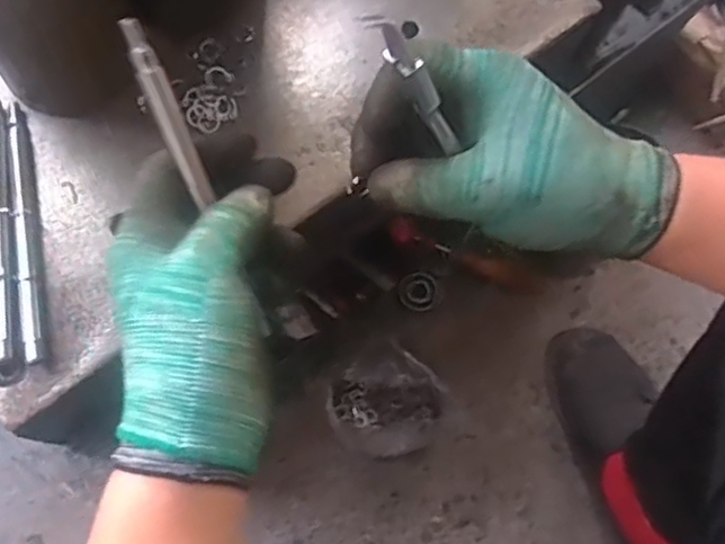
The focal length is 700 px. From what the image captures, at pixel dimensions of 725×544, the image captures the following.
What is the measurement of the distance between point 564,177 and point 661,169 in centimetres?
4.9

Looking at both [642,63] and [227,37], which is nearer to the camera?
[227,37]

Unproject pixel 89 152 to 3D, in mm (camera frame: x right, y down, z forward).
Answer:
(-169, -73, 414)

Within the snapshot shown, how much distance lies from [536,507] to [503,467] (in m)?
0.053

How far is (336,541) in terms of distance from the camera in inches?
30.44

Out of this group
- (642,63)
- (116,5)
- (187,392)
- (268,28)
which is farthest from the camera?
(642,63)

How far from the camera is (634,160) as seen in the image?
332mm

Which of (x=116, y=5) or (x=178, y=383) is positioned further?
(x=116, y=5)

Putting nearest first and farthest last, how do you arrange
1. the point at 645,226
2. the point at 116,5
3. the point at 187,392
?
the point at 187,392 < the point at 645,226 < the point at 116,5

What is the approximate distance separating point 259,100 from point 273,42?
0.044 metres

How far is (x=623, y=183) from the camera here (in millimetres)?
328

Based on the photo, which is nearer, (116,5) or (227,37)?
(116,5)

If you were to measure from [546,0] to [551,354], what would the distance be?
1.553ft

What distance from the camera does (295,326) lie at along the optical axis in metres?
0.832

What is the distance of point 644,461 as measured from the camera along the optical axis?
69.5 cm

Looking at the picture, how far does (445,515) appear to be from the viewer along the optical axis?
80.1 cm

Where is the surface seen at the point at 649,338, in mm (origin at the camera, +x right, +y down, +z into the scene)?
(332, 77, 883)

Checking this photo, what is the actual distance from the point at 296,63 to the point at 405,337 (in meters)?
0.447

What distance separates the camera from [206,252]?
286 millimetres

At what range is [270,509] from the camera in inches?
30.46

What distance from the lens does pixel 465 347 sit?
846mm

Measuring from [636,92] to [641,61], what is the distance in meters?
0.041

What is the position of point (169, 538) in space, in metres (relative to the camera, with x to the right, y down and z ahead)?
(-0.077, 0.105, 0.273)
